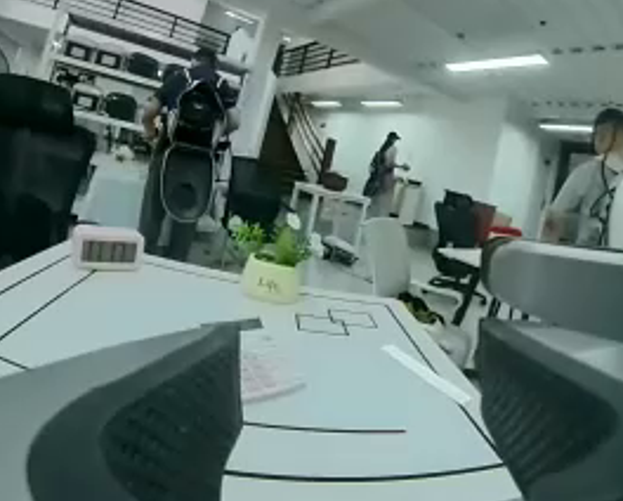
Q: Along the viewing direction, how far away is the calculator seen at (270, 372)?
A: Roughly 489 mm from the viewpoint.
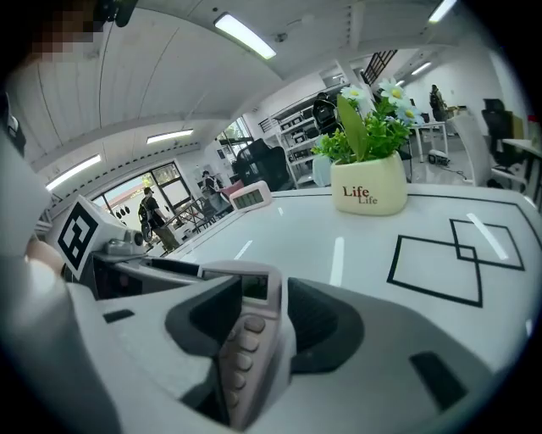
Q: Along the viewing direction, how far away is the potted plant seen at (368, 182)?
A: Roughly 134 mm from the viewpoint.
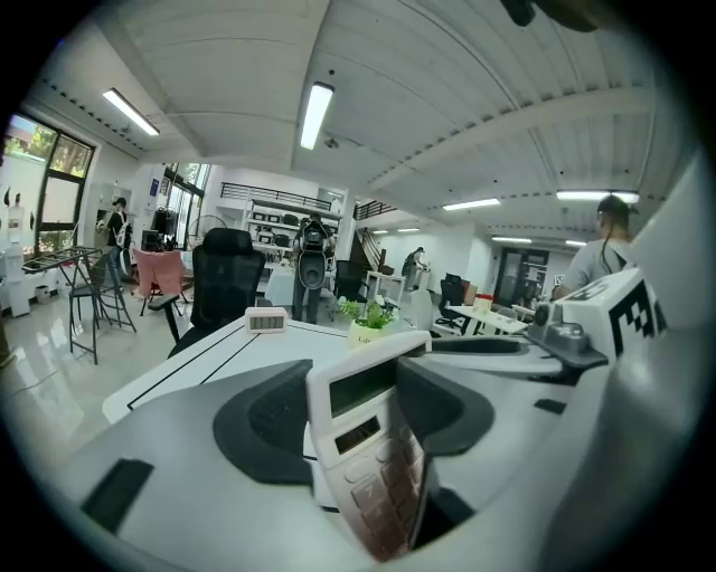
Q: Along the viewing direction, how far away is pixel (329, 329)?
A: Roughly 639 mm from the viewpoint.
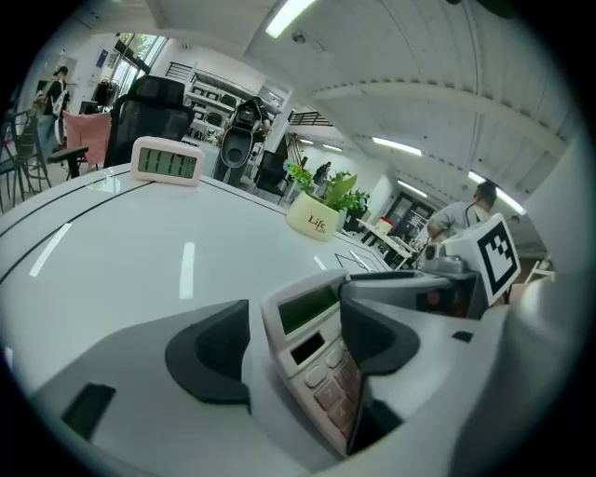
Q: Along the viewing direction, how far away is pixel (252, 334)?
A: Roughly 96 mm from the viewpoint.
